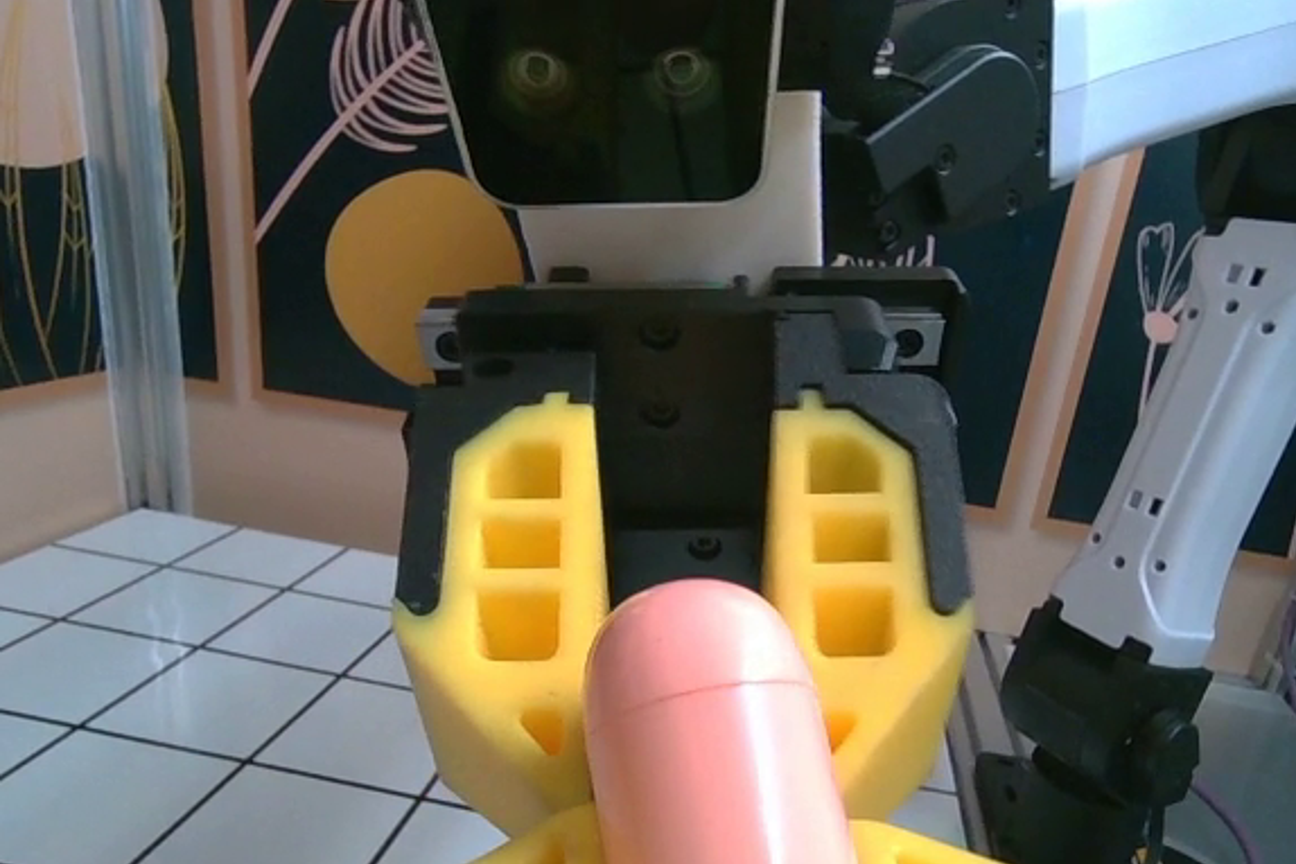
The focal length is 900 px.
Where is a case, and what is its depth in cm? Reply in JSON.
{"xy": [723, 833], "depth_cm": 6.7}
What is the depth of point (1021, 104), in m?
0.222
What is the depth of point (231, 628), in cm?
61.4
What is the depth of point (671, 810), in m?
0.069
